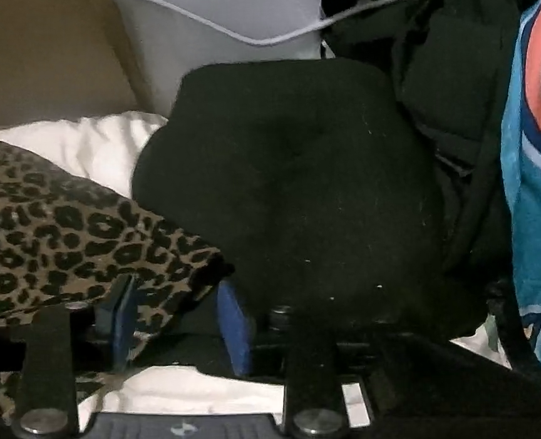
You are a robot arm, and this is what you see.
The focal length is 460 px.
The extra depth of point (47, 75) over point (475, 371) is 38.0 cm.
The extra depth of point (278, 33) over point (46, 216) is 7.8 cm.
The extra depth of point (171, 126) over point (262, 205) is 6.1 cm.
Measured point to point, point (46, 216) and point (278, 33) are 29.3 cm apart.
